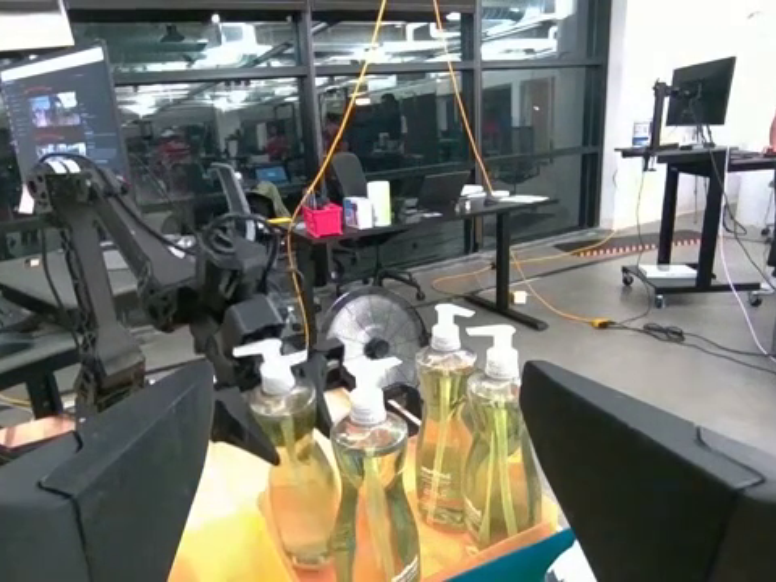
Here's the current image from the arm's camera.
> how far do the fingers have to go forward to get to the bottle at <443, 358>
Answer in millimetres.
382 mm
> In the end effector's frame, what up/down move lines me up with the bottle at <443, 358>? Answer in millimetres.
down 195 mm
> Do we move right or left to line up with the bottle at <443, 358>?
right
